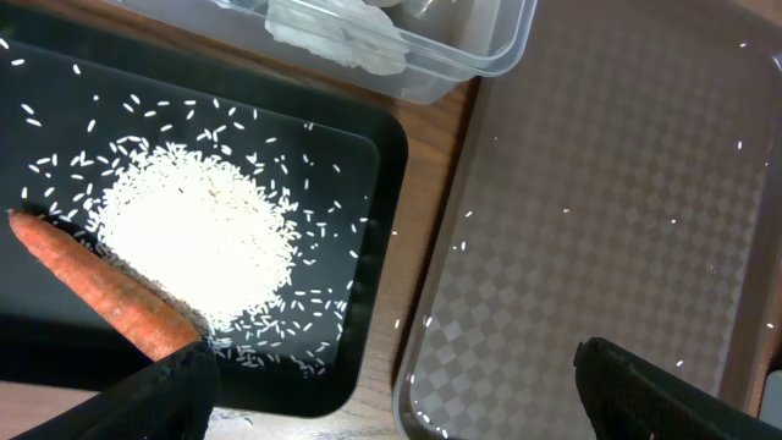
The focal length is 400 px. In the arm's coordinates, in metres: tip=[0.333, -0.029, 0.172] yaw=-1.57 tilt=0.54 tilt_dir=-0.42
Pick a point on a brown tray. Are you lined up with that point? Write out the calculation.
Brown tray: at (617, 183)
Going straight down, the gripper lands at: (330, 277)
Offset right in the image ~ 0.227 m
Offset up in the image ~ 0.071 m
Image right, in the arm's axes = (cos(yaw), sin(yaw)) = (cos(-1.57), sin(-1.57)) = (0.001, -1.000)
Image up, in the arm's axes = (-sin(yaw), cos(yaw)) = (1.000, 0.001)
Move = offset right * image right + offset up * image up = 0.227 * (0.001, -1.000) + 0.071 * (1.000, 0.001) = (0.071, -0.227) m
Target = tip + move = (0.333, -0.029) + (0.071, -0.227) = (0.404, -0.256) m
Distance to move = sqrt(0.071**2 + (-0.227)**2) = 0.238 m
Lined up (within 0.02 m)? 0.238 >= 0.02, so no
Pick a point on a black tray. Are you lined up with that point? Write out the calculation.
Black tray: at (64, 350)
Going straight down, the gripper lands at: (330, 277)
Offset right in the image ~ -0.157 m
Offset up in the image ~ -0.040 m
Image right, in the arm's axes = (cos(yaw), sin(yaw)) = (cos(-1.57), sin(-1.57)) = (0.001, -1.000)
Image up, in the arm's axes = (-sin(yaw), cos(yaw)) = (1.000, 0.001)
Move = offset right * image right + offset up * image up = -0.157 * (0.001, -1.000) + (-0.040) * (1.000, 0.001) = (-0.040, 0.157) m
Target = tip + move = (0.333, -0.029) + (-0.040, 0.157) = (0.293, 0.128) m
Distance to move = sqrt((-0.040)**2 + 0.157**2) = 0.162 m
Lined up (within 0.02 m)? 0.162 >= 0.02, so no
